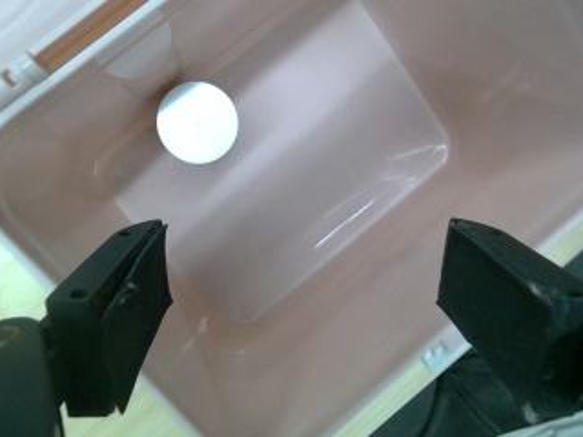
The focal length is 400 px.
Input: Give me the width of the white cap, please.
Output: Around 0.039 meters across.
